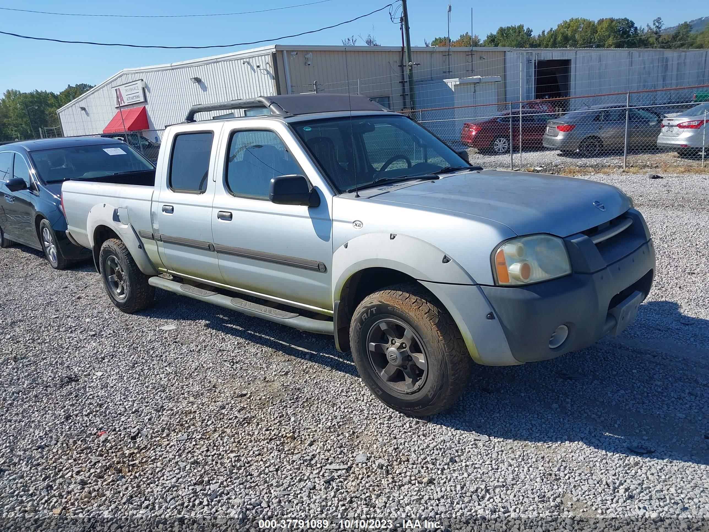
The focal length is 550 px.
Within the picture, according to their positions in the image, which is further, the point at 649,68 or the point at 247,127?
the point at 649,68

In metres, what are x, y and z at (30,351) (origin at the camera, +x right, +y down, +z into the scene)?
(-3.10, 0.82, 5.30)

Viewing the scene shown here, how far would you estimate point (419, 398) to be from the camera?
345cm

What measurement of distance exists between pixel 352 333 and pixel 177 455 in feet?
4.36

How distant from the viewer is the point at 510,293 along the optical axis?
118 inches

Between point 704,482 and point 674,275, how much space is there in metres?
3.56

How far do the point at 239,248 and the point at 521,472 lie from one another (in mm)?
2644

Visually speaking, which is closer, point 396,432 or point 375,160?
point 396,432

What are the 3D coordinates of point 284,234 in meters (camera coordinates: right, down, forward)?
(-0.51, -0.23, 4.05)

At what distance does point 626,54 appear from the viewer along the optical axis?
34.3m

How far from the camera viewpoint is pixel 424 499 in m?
2.86

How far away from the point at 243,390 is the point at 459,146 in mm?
17437

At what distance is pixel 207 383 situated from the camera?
14.3ft

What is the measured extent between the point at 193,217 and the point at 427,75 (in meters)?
25.6

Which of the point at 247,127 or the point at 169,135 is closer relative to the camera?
the point at 247,127

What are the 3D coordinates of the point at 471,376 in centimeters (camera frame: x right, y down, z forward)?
(81, 76, 380)

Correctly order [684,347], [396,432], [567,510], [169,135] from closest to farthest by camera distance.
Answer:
1. [567,510]
2. [396,432]
3. [684,347]
4. [169,135]

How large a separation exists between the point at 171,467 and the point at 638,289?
10.6 ft

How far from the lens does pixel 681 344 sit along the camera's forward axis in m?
4.30

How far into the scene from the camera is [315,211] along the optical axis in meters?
3.86

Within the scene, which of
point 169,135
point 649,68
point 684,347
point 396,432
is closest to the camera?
point 396,432

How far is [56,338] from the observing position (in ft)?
18.3

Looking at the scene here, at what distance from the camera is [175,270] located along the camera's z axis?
5320mm
